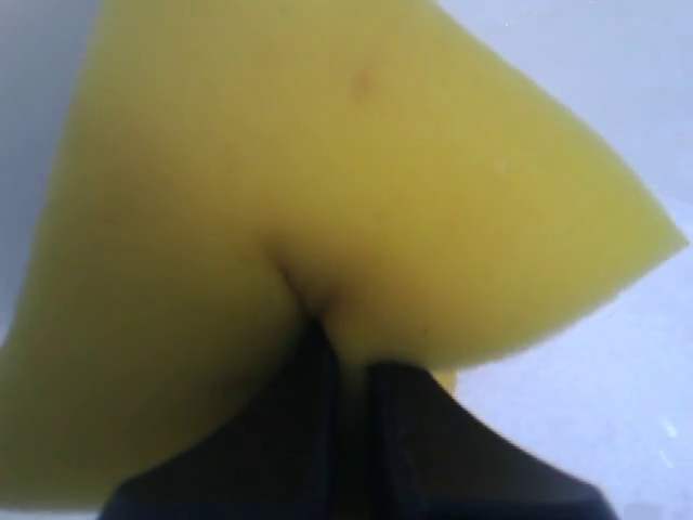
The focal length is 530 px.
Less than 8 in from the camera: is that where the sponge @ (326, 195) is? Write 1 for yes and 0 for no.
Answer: 1
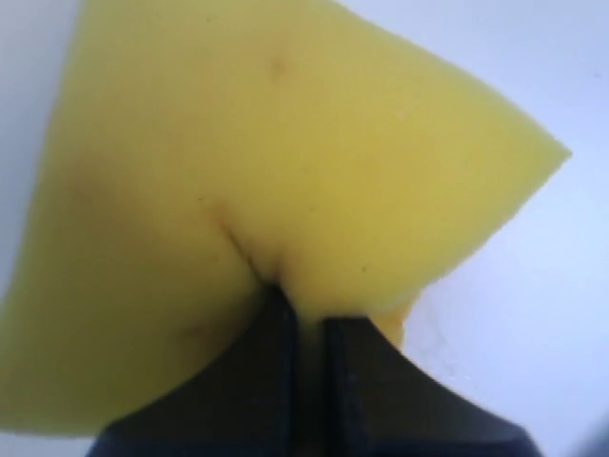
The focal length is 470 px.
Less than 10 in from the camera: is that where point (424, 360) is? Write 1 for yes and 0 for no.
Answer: 1
